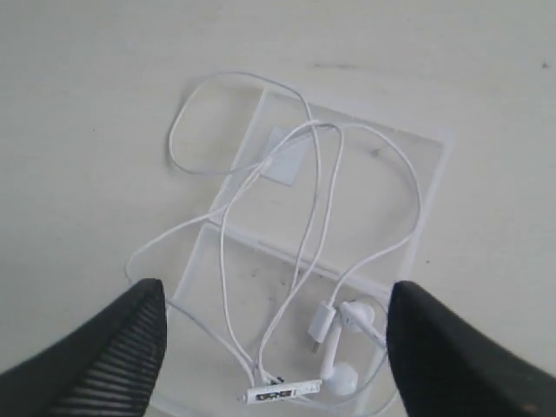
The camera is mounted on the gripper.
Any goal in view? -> Nope
